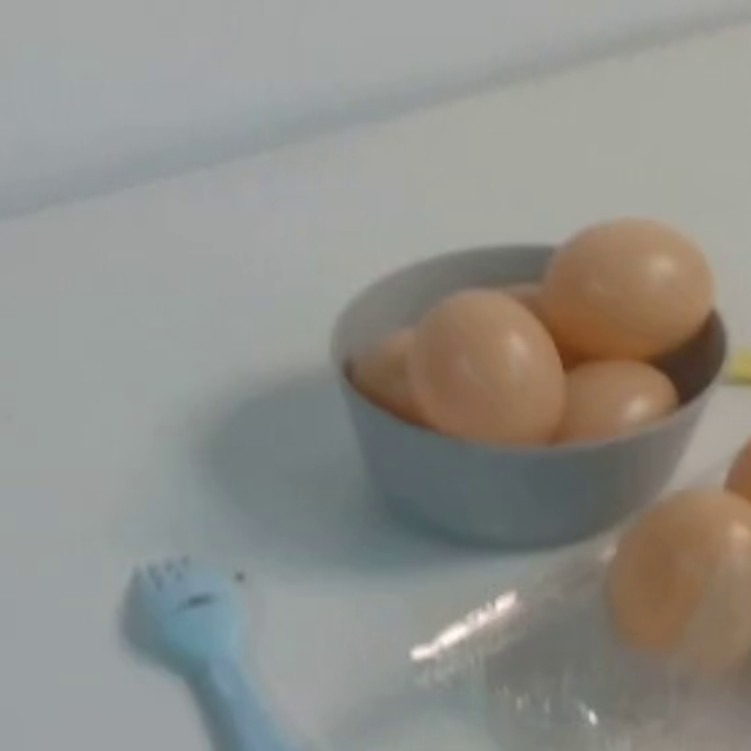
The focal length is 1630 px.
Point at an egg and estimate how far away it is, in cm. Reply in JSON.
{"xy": [695, 574], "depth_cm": 40.9}
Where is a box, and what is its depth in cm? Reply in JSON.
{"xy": [577, 722], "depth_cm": 44.2}
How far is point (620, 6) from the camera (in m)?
0.795
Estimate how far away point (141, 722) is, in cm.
47.0
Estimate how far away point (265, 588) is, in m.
0.511
